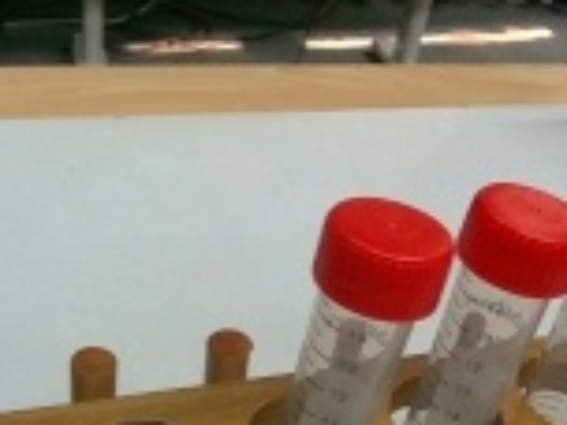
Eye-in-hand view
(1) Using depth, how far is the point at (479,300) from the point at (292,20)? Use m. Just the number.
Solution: 2.084
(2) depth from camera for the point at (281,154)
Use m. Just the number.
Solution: 0.400
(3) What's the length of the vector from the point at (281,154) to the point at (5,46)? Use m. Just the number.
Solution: 1.605
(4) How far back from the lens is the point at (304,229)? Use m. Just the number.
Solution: 0.351
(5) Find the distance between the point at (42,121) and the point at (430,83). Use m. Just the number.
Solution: 0.265
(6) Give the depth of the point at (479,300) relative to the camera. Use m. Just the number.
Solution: 0.136
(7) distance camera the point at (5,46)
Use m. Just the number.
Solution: 1.842
